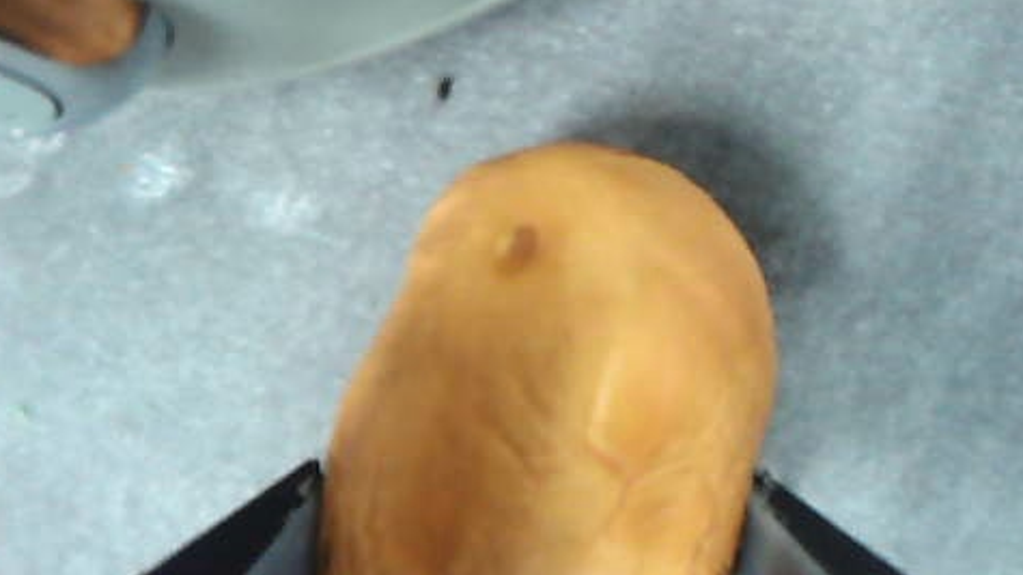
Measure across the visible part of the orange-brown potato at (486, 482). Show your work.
True span ≈ 4.9 cm
Endpoints: (331, 446), (739, 543)
Span in the image = √((739 − 331)² + (543 − 446)²) = 419 px
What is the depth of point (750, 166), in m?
0.15
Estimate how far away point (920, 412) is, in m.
0.15
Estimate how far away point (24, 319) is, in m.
0.18
